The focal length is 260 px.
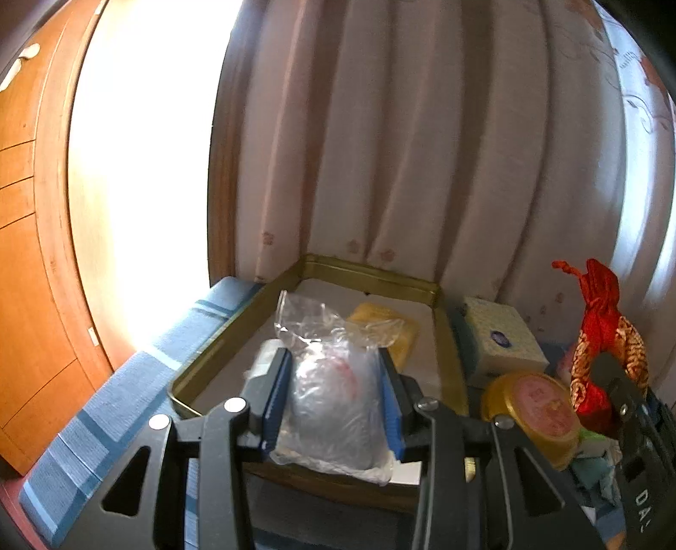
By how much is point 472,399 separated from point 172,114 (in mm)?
708

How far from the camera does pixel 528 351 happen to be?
219 mm

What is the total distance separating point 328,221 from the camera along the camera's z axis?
0.338 meters

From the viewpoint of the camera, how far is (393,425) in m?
0.072

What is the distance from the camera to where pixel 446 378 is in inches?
8.32

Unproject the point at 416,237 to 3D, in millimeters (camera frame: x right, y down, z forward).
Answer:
(98, -48, 317)

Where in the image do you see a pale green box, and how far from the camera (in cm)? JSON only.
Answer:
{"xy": [499, 339], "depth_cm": 23.4}

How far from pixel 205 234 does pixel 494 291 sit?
0.470 metres

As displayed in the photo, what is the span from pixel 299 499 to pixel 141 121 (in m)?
0.855

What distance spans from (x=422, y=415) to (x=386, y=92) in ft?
1.046

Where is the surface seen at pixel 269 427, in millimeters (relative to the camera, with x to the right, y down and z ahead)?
(-21, 46, 67)

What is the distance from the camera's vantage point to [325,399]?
8.6cm

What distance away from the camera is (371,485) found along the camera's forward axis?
3.90 inches

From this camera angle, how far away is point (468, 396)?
0.225m

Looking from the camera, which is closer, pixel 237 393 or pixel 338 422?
pixel 338 422

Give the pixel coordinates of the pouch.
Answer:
[603, 339]

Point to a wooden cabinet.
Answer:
(28, 296)

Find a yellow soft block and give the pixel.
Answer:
[401,334]

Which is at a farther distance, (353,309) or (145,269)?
(145,269)

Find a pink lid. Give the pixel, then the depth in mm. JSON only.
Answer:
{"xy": [539, 411], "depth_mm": 142}

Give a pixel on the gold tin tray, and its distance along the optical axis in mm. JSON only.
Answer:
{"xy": [373, 273], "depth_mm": 360}

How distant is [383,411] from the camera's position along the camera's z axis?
89 millimetres
